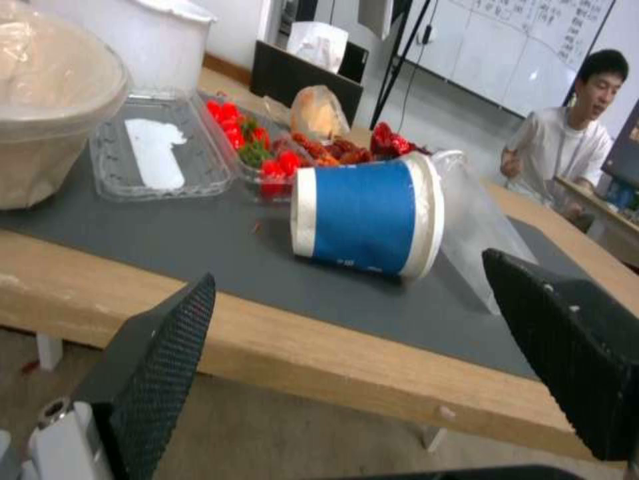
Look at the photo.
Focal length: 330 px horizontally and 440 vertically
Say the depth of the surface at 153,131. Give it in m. approximately 0.332 metres
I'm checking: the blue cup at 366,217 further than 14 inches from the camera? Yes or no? no
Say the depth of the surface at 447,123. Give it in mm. approximately 2927 millimetres
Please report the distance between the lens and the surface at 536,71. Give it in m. approximately 2.528 metres
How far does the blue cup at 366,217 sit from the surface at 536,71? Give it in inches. approximately 118.0 inches
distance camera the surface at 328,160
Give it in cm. approximately 38.0 centimetres
